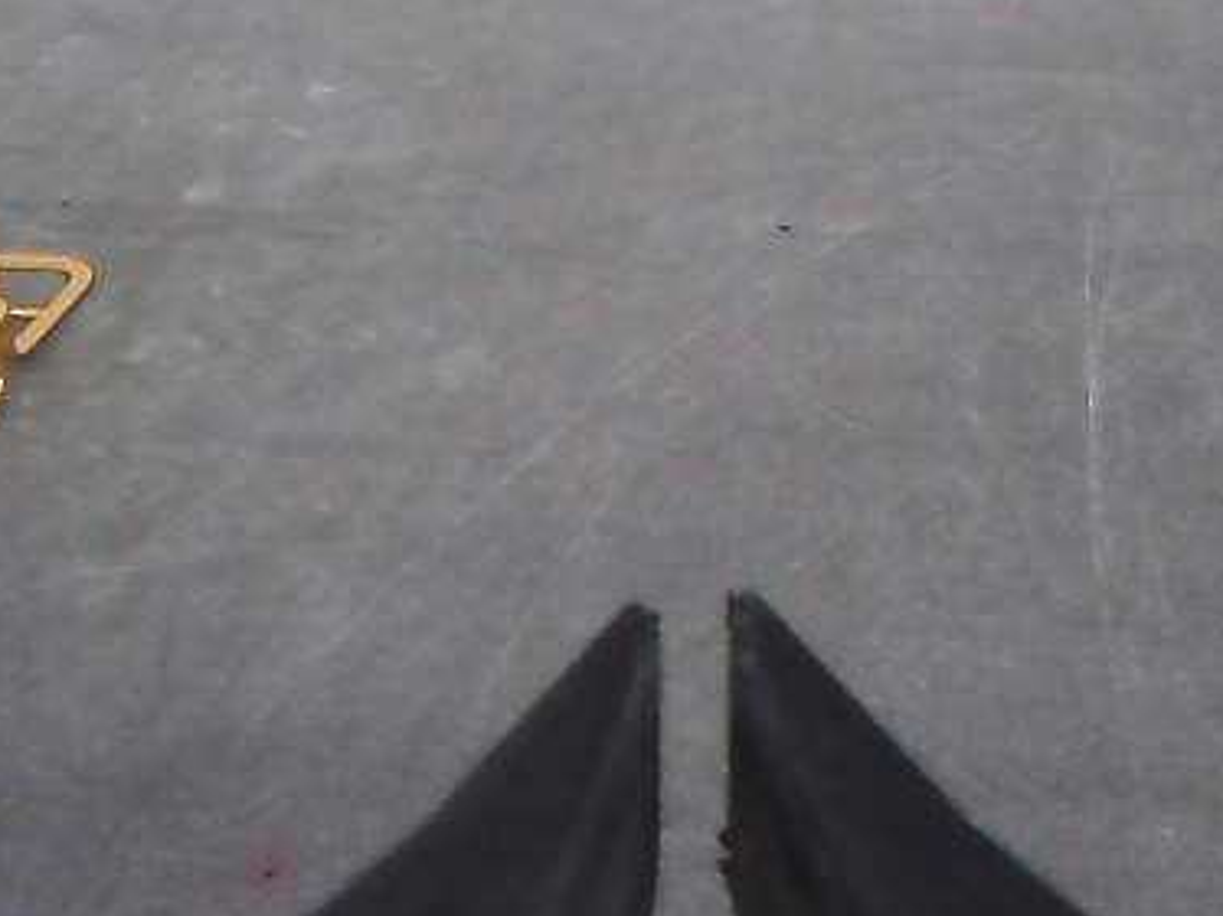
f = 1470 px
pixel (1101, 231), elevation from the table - 0.000 metres
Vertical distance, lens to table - 0.214 metres
